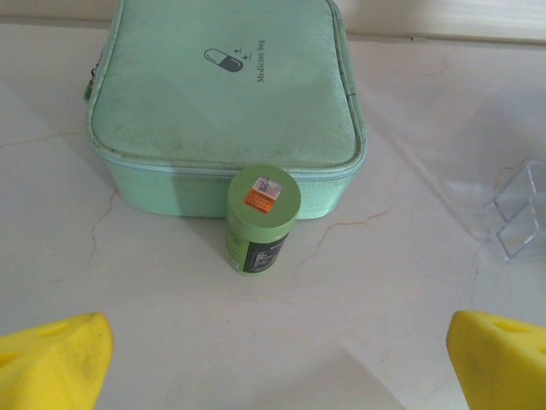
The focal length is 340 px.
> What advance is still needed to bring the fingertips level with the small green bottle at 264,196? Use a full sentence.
To be level with the small green bottle at 264,196, the gripper must still advance 13.1 cm.
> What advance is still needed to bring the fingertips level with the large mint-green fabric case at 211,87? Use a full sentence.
To be level with the large mint-green fabric case at 211,87, the gripper must still advance 22.2 cm.
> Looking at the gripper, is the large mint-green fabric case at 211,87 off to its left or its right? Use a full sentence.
In the photo, the large mint-green fabric case at 211,87 is found to the left of the gripper.
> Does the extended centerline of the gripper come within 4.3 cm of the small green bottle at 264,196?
Yes
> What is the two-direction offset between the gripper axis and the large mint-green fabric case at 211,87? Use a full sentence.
In gripper coordinates, pointing the fingers straight at the large mint-green fabric case at 211,87 calls for a shift of 5.5 cm left and 3.9 cm up.
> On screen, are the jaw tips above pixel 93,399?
Yes.
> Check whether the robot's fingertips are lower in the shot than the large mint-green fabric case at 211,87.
Yes.
